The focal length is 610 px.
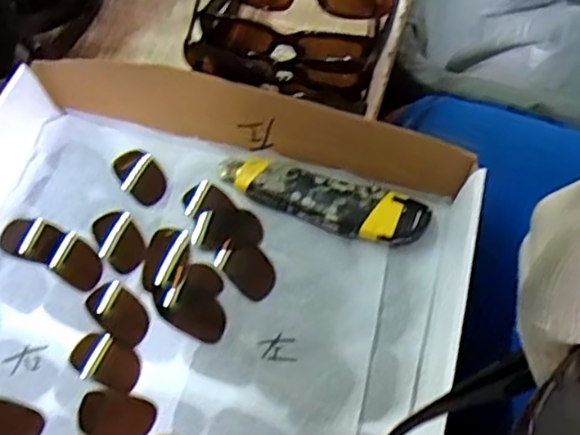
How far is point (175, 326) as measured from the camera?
42.2 centimetres

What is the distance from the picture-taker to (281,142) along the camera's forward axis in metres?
0.47

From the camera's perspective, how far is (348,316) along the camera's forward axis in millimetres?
418

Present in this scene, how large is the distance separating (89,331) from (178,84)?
19.0cm

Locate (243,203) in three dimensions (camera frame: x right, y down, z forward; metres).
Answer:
(-0.035, -0.011, 0.456)

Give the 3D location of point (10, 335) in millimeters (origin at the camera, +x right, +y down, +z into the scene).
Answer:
(-193, 82, 420)

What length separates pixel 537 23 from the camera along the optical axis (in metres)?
0.99

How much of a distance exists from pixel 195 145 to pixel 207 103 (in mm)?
38

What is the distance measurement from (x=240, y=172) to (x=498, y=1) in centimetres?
78.4

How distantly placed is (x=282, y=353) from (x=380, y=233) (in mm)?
108

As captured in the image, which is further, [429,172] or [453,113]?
[453,113]

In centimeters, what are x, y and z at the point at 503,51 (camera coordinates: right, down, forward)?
(33.3, -25.8, 94.6)

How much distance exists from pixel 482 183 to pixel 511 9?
2.536 ft

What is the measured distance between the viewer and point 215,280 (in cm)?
43.4

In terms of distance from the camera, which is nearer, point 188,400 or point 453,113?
point 188,400

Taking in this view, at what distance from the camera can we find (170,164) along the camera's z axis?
18.68 inches

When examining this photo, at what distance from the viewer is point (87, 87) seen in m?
0.47

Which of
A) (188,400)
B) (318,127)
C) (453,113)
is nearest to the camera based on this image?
(188,400)

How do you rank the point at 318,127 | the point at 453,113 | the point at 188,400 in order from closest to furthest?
the point at 188,400 → the point at 318,127 → the point at 453,113

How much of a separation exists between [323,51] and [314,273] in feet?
0.58

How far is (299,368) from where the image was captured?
407 millimetres

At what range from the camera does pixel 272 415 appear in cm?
39.6
